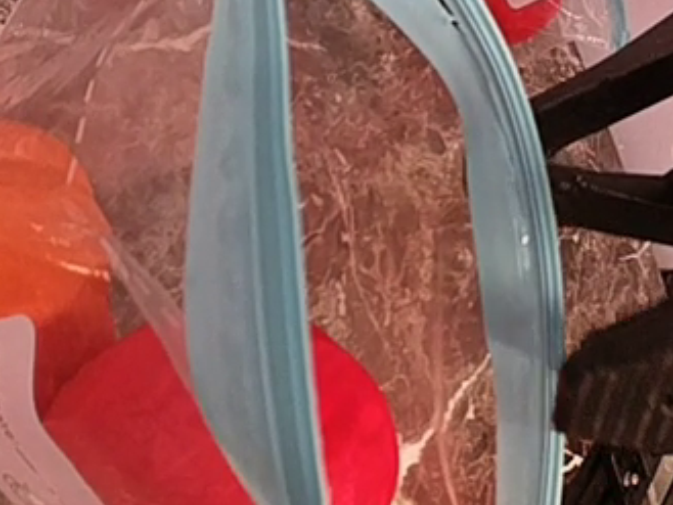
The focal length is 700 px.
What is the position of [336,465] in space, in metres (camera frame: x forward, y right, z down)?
(0.137, 0.000, 0.043)

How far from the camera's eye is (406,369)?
34.1 cm

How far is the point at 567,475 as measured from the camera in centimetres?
43.1

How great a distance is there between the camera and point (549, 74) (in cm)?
54.0

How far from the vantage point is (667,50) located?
0.395 ft

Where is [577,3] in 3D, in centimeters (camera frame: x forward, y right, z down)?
(40.1, 15.0, -15.5)

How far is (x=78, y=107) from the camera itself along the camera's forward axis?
24.3 centimetres

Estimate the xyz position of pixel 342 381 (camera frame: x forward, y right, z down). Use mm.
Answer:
(146, 1, 27)

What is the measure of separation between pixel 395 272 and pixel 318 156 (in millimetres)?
71

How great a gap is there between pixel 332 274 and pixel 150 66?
0.405 ft

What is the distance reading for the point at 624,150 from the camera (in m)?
0.65

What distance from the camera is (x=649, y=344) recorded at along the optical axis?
0.290 ft

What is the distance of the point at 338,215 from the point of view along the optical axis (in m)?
0.33

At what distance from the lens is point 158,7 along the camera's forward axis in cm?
26.7

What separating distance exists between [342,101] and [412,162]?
2.24 inches
